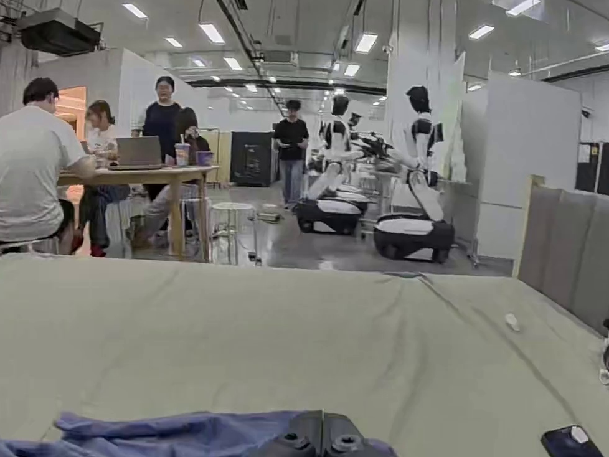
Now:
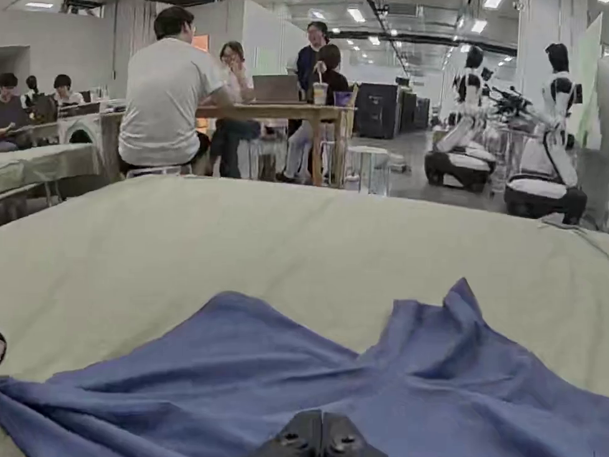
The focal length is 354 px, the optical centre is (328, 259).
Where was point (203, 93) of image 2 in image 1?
[64, 165]
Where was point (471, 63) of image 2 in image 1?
[337, 110]
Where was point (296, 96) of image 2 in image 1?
[159, 158]
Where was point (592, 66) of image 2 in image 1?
[456, 103]
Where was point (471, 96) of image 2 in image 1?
[336, 143]
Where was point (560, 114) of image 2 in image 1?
[421, 155]
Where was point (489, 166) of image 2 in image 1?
[360, 208]
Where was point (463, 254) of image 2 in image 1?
[295, 320]
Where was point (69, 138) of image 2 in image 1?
out of view
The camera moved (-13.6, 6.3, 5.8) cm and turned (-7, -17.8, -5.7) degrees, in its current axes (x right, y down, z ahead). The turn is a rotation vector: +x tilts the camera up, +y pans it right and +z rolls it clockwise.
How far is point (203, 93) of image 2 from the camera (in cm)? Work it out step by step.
Match in image 1: (64, 165)
Lens distortion: too large to triangulate
Depth ≈ 158.3 cm
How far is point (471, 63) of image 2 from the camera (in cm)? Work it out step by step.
Match in image 1: (337, 110)
Lens distortion: too large to triangulate
Depth ≈ 314.3 cm
